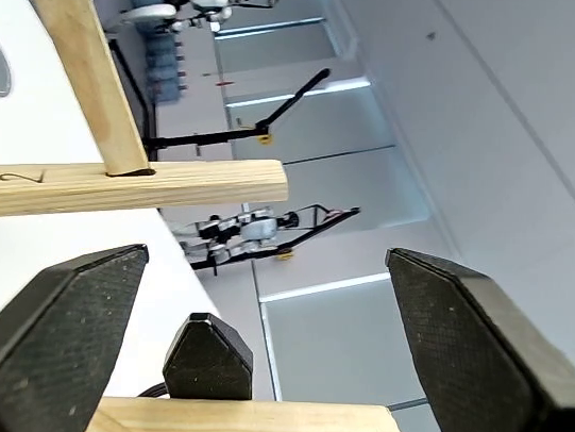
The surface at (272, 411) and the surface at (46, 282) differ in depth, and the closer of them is the surface at (46, 282).
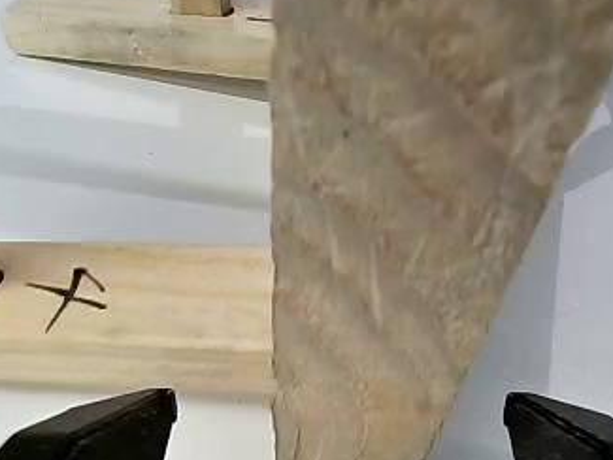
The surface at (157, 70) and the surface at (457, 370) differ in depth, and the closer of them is the surface at (457, 370).
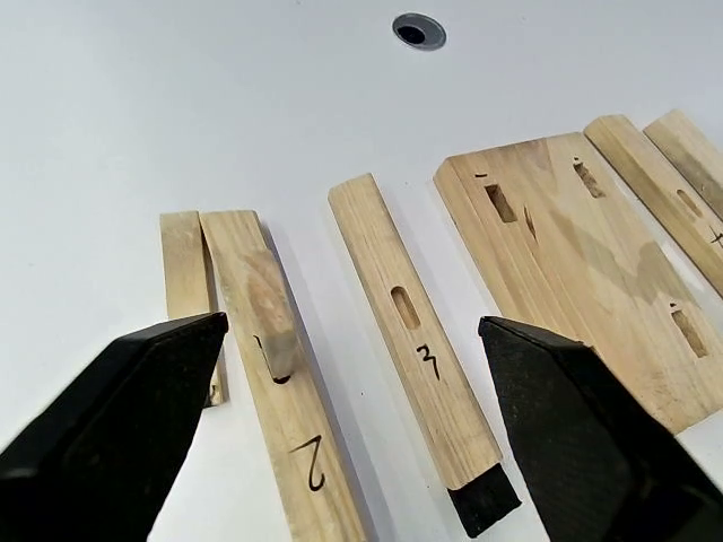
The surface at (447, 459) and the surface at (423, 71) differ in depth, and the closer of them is the surface at (447, 459).
